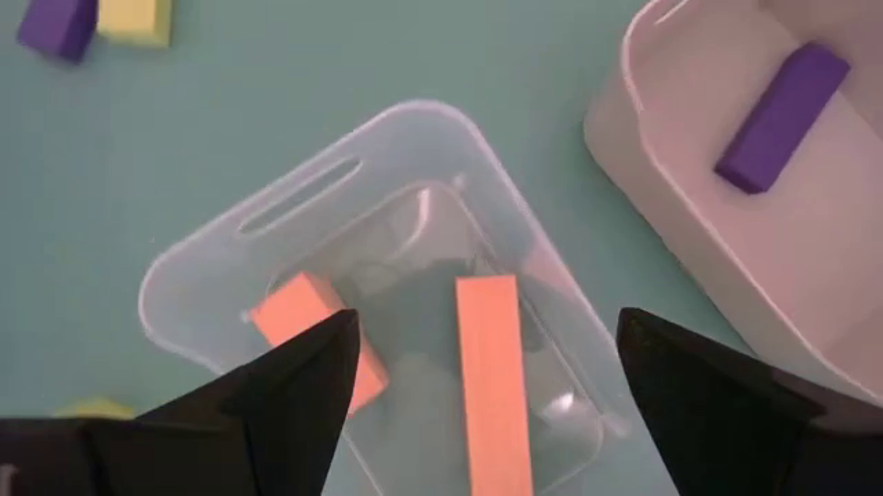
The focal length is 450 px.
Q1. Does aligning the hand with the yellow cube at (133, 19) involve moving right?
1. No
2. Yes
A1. 1. No

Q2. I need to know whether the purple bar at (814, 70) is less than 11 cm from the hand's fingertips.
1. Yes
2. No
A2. 2. No

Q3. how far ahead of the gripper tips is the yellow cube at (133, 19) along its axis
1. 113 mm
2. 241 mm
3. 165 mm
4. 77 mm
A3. 3. 165 mm

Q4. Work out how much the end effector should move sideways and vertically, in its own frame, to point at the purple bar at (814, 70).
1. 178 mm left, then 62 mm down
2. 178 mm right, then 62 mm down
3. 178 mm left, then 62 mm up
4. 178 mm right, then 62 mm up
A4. 4. 178 mm right, then 62 mm up

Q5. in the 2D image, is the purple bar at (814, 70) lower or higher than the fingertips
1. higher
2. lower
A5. 1. higher

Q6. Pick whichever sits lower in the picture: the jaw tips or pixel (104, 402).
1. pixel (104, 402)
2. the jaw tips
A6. 1. pixel (104, 402)

